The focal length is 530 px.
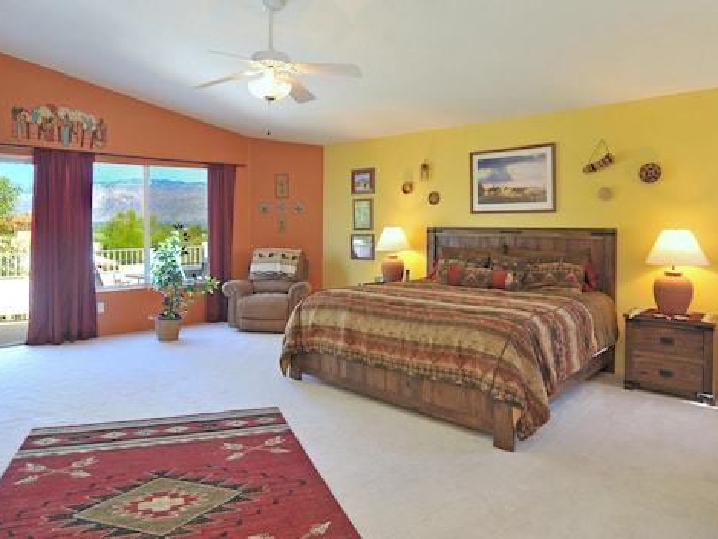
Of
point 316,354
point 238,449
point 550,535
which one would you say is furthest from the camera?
point 316,354

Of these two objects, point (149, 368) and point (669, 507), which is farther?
point (149, 368)

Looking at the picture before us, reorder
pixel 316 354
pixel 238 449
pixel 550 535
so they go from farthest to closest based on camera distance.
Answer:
pixel 316 354 → pixel 238 449 → pixel 550 535

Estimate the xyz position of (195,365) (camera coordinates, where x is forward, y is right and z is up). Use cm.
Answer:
(475, -151, -88)

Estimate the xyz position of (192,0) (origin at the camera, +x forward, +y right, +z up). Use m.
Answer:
(3.65, -1.18, 1.90)

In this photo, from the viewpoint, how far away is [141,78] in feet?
17.5

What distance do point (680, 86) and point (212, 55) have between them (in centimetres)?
386

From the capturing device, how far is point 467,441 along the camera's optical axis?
10.4 ft

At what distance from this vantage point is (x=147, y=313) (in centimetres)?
644

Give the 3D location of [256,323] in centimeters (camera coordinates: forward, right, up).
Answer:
(626, -124, -65)

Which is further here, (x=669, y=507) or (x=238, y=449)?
(x=238, y=449)

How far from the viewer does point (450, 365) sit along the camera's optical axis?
3.37 m

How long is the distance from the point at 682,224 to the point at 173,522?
4419mm

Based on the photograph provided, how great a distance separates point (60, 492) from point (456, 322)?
240 cm

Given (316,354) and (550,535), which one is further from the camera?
(316,354)

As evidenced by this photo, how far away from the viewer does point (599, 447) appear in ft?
10.4

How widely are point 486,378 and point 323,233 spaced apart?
4.56 m

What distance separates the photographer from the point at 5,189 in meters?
5.78

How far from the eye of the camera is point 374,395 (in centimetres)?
386

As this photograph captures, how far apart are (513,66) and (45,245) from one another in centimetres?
487

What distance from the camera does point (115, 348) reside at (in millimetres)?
5375

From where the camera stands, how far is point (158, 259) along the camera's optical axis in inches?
234

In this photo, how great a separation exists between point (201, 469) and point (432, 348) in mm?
1600
